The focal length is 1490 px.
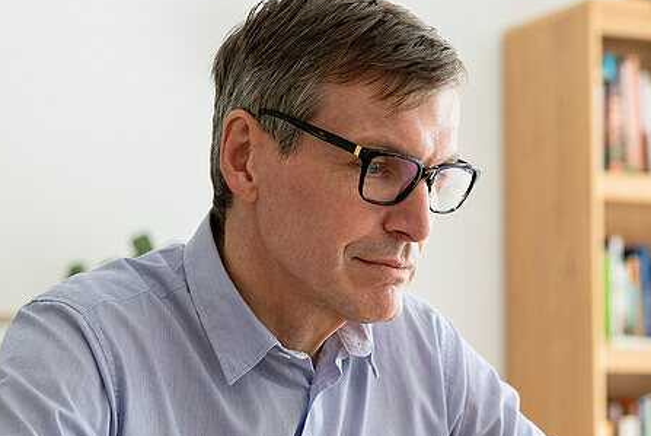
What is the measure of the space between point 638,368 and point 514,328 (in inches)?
15.0

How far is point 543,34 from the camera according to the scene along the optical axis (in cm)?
389

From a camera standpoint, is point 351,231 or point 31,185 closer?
point 351,231

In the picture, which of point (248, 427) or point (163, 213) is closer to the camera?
point (248, 427)

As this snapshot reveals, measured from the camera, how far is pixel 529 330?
3.86m

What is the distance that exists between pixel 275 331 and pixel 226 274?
0.09 m

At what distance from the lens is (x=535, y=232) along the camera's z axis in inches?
152

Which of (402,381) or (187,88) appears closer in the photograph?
(402,381)

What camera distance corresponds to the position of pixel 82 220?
3609 millimetres

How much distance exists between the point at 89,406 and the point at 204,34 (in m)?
2.37

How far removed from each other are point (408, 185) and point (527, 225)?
2.26 meters

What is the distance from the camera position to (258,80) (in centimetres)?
176

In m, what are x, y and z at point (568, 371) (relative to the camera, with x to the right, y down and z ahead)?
(0.61, 0.38, 3.70)

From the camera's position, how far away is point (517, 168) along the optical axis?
3949 millimetres

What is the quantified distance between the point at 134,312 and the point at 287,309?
7.3 inches

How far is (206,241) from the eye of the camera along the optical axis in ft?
5.77

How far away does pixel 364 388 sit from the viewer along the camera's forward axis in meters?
1.77

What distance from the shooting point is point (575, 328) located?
3684 mm

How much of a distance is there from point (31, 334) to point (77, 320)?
0.05 metres

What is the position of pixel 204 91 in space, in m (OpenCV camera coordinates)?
(-0.30, -0.31, 3.77)

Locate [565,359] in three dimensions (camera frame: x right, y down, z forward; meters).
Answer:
(0.61, 0.36, 3.71)
